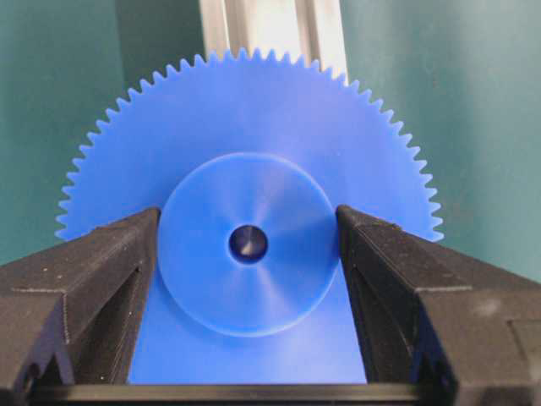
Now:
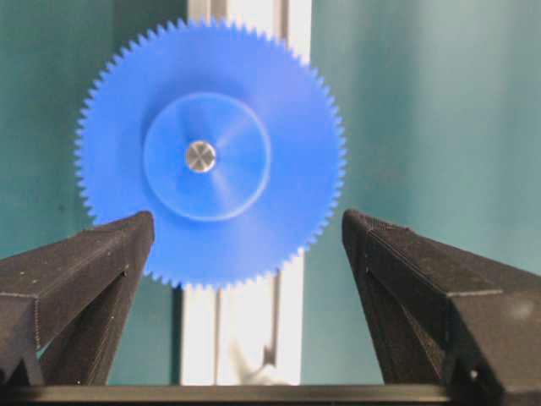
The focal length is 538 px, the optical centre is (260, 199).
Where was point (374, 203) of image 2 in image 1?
[476, 231]
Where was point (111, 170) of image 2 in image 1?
hidden
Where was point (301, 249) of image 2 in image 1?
hidden
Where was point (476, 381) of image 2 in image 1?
on the gripper
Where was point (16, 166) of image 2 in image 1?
[52, 232]
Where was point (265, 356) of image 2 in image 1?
out of view
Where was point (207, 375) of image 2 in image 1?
out of view
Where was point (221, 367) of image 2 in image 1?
out of view
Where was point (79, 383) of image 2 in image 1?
on the gripper
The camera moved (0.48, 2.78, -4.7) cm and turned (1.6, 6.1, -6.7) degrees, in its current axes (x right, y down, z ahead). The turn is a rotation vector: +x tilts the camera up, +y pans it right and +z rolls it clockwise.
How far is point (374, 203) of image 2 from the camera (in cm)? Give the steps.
Match in image 1: (476, 231)
Lens distortion: small
With the camera's turn undone = (476, 231) rotated by (-1.6, -6.1, 6.7) degrees = (407, 266)
Disparity in y = 266 - 203 = 63 px
Pixels from centre = 266 - 199 = 67 px
Depth = (focal length × move down - pixels from centre × move ahead) / disparity = (538 × 2.78 - 67 × (-4.7)) / 63 = (1495.64 - (-314.9)) / 63 = 1810.54 / 63 = 28.7 cm
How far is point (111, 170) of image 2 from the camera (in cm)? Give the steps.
Match in image 1: hidden, so can't triangulate
Depth by eye ≈ 23.4 cm
